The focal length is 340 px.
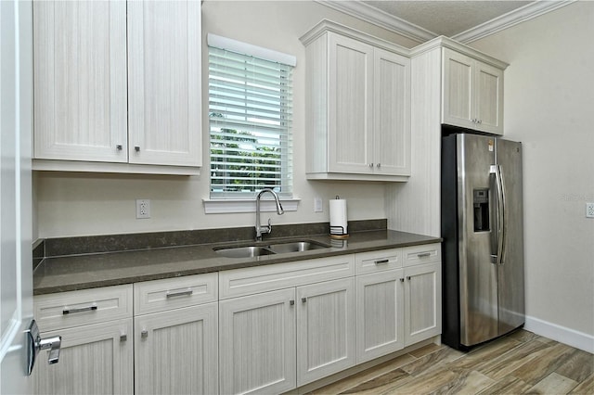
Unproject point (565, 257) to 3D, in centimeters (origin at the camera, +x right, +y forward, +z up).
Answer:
(221, 276, -49)

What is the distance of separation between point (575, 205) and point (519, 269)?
0.68m

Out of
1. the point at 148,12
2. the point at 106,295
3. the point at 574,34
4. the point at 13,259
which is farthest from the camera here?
the point at 574,34

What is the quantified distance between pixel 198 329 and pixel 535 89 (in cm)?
327

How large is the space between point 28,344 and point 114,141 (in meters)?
1.27

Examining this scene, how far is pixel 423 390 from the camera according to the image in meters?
2.12

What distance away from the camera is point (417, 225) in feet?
9.39

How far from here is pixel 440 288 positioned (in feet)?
8.73

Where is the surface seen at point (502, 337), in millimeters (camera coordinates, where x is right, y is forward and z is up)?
(1727, 2822, -1181)

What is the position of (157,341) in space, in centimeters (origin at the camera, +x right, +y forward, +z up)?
(-66, 158, -68)

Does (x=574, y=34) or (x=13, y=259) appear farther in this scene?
(x=574, y=34)

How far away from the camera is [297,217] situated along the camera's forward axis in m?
2.69

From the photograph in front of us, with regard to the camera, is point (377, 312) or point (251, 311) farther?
point (377, 312)

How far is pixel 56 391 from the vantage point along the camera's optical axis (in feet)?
4.55

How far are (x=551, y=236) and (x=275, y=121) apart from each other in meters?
2.51

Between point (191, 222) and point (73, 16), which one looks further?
point (191, 222)

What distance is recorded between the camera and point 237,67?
7.97ft

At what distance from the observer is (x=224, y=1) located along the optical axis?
237cm

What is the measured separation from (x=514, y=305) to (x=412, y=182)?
1351mm

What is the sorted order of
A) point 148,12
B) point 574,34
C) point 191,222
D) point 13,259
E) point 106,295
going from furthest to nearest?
1. point 574,34
2. point 191,222
3. point 148,12
4. point 106,295
5. point 13,259

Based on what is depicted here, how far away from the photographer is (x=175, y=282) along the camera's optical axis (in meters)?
1.61

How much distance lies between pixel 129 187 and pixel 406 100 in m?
2.27

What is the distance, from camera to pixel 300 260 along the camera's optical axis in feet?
6.45
